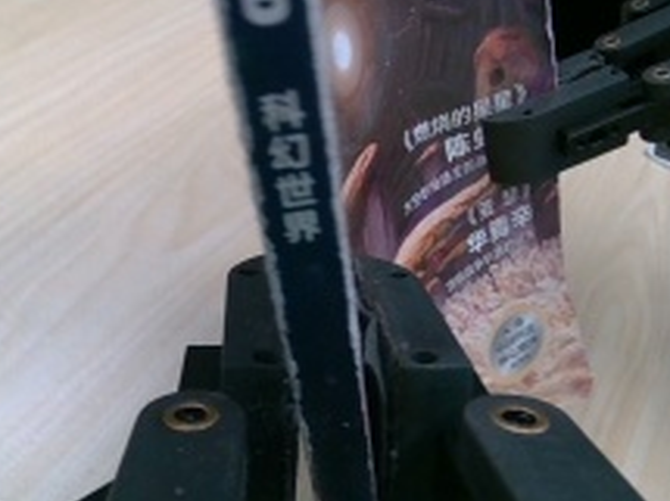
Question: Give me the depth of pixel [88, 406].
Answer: About 23.2 centimeters.

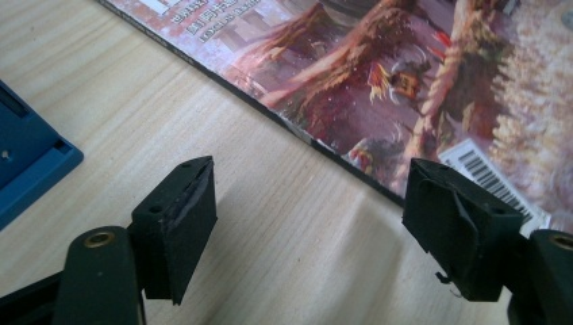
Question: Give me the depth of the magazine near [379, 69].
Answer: About 13.7 centimeters.

